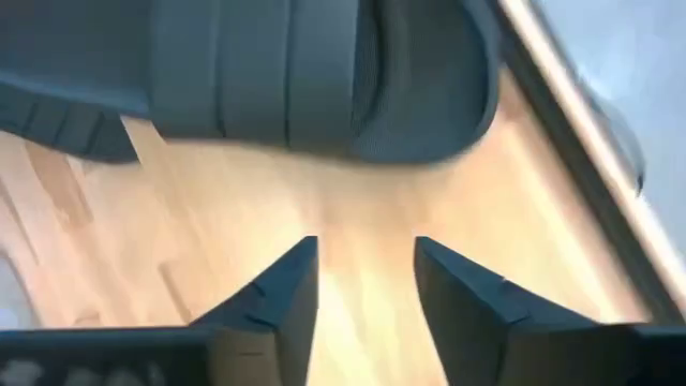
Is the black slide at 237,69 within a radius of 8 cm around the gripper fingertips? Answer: nope
